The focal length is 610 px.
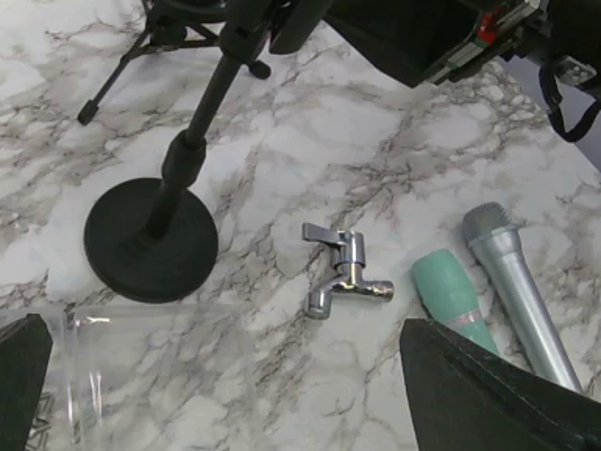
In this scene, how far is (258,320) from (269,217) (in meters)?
0.10

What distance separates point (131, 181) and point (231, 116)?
131mm

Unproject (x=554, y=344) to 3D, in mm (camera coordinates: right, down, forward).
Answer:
(232, 109, 571)

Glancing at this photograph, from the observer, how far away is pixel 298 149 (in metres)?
0.60

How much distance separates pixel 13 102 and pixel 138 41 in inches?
4.74

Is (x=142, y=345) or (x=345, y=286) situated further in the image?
(x=345, y=286)

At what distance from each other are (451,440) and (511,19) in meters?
0.20

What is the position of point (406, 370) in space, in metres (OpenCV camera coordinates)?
(0.025, 0.034, 0.144)

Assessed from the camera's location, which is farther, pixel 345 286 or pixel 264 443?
pixel 345 286

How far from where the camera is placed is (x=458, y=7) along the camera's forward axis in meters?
0.27

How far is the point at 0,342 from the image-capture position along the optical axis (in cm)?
11.9

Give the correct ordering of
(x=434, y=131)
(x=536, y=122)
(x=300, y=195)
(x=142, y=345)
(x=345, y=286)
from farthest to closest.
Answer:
(x=536, y=122)
(x=434, y=131)
(x=300, y=195)
(x=345, y=286)
(x=142, y=345)

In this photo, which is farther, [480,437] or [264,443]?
[264,443]

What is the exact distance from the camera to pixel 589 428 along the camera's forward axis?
81 mm

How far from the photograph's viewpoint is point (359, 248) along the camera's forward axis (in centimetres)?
54.6

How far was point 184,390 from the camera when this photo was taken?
45.7 cm

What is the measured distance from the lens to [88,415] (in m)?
0.42

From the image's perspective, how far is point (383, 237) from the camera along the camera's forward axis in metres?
0.59

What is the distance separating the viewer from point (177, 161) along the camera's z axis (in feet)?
1.25

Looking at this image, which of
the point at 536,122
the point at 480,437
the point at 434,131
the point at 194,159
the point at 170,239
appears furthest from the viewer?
the point at 536,122

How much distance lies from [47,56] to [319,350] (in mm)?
359

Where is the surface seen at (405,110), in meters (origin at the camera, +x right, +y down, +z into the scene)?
(0.113, -0.125, 0.683)

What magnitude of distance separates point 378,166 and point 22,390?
1.744 ft
